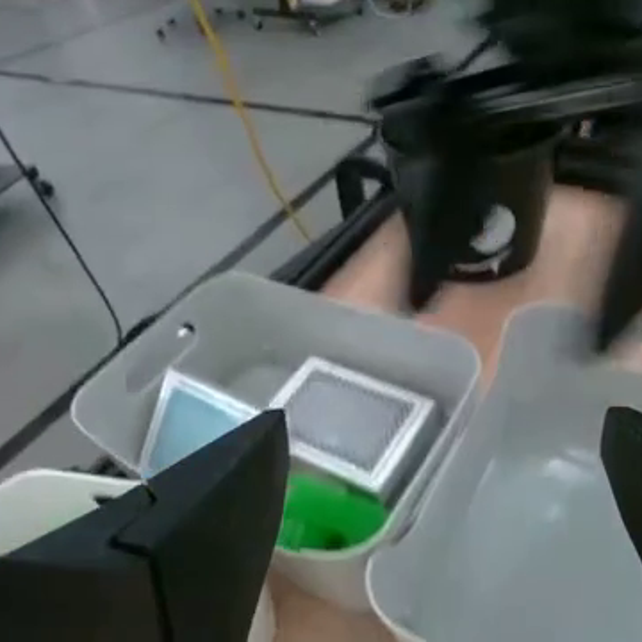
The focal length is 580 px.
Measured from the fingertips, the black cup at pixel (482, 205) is 13.6 cm away.
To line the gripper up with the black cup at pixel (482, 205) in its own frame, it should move 2.6 cm right and 2.3 cm up.
